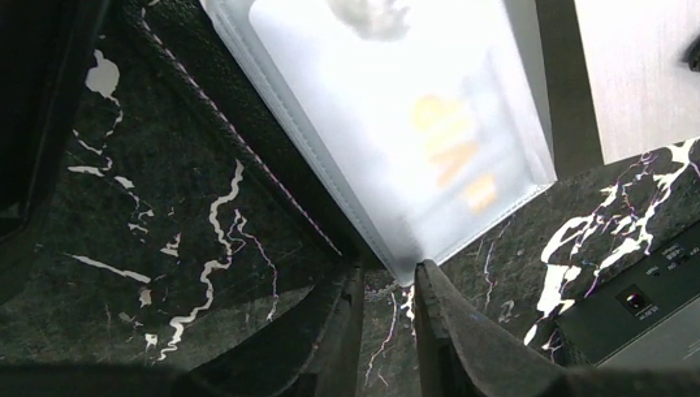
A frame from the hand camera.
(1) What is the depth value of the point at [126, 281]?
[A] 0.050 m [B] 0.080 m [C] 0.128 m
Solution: C
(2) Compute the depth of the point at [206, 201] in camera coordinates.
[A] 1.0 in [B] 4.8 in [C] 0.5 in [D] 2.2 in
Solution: B
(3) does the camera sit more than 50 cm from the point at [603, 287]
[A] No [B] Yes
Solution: A
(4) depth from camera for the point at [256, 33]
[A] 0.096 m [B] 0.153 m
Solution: A
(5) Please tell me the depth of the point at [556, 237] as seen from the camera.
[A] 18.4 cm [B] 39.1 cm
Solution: A
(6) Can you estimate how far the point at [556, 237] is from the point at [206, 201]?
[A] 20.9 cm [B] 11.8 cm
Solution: B
